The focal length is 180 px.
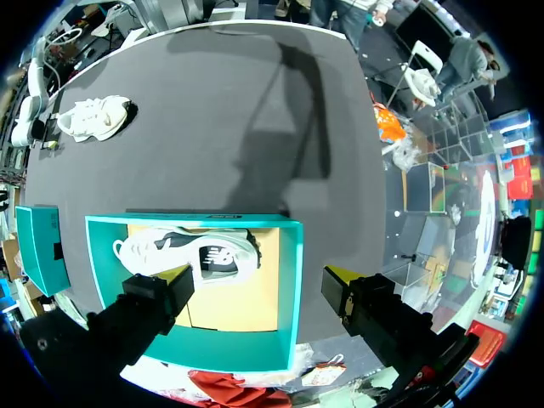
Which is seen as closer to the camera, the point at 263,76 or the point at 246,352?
the point at 246,352

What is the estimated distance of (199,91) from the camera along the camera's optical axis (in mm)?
352

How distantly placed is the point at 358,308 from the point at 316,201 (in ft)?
1.06

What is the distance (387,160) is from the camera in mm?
1243

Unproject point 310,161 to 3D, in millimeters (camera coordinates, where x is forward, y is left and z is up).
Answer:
(376, -97, 92)

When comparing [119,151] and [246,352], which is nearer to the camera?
[246,352]

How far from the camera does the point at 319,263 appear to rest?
1.236ft

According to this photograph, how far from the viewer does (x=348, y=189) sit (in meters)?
0.38

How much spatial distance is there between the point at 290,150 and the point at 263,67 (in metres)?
0.24

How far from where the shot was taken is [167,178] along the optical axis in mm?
347

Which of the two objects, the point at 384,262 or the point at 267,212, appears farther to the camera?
the point at 384,262

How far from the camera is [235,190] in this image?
36.0cm

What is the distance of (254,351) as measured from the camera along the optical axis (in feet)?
0.94

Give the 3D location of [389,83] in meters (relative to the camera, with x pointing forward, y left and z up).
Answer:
(1.255, -1.326, 1.281)

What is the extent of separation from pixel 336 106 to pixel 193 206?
1.356 ft

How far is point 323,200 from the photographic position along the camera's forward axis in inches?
14.88

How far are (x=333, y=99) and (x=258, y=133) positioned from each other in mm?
223

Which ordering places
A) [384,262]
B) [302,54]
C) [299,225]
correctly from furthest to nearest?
[384,262], [302,54], [299,225]

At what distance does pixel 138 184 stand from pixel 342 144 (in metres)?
0.49

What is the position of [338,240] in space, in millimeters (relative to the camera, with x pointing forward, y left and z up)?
(382, -166, -84)

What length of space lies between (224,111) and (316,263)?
15.65 inches

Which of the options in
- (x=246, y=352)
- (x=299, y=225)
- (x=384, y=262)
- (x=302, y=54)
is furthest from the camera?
(x=384, y=262)

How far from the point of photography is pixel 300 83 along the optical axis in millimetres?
375
